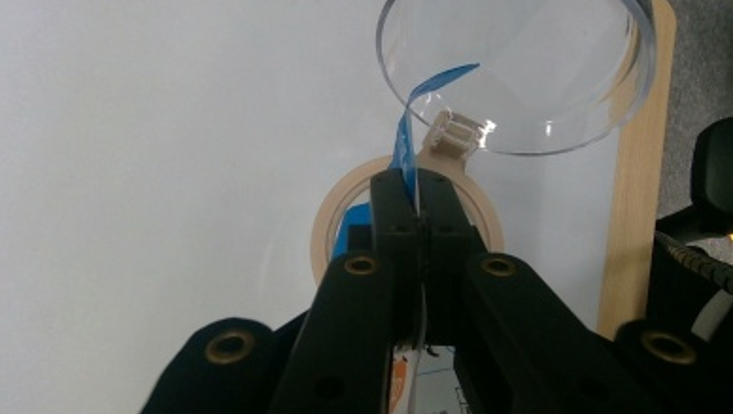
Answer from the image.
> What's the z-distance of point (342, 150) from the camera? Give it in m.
Its depth is about 0.269 meters.
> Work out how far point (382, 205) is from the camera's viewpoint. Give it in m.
Looks like 0.102 meters.
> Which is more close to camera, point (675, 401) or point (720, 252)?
That's point (675, 401).
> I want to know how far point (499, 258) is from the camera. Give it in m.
It's roughly 0.081 meters from the lens.
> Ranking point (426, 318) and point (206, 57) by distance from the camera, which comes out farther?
Point (206, 57) sits farther back.
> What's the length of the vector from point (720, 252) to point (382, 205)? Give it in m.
I'd say 1.283 meters.
